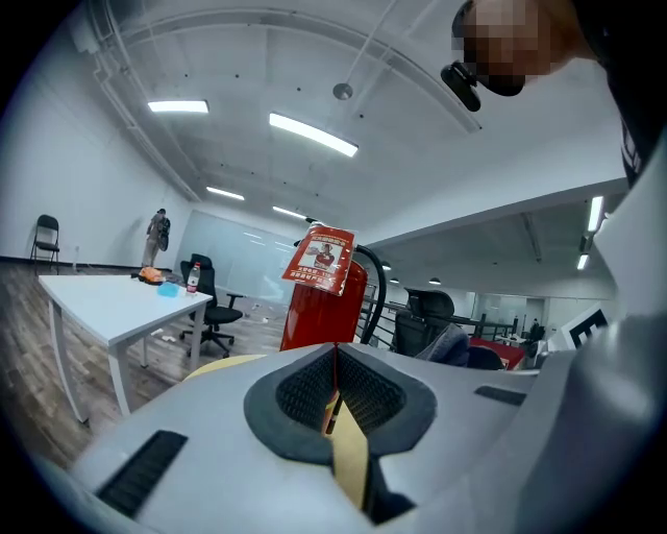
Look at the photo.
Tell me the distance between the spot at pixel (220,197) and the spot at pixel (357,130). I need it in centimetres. roughly 515.7 centimetres
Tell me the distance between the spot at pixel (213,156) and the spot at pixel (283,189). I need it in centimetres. roughly 241.6 centimetres
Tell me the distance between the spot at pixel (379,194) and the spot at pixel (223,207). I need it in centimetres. roughly 520.4 centimetres
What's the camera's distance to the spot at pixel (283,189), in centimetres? roughly 473.7 centimetres
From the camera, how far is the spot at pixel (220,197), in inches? roughly 185.6 inches
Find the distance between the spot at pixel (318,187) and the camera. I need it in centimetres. roughly 434.2 centimetres
